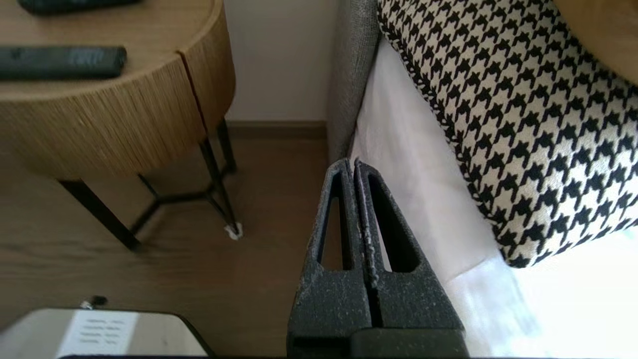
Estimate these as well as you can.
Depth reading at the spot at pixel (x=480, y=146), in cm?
21.2cm.
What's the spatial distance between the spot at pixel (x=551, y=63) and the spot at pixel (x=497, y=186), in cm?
8.9cm.
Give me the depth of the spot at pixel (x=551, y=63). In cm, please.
20.8cm.
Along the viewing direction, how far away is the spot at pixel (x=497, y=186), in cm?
20.3cm.
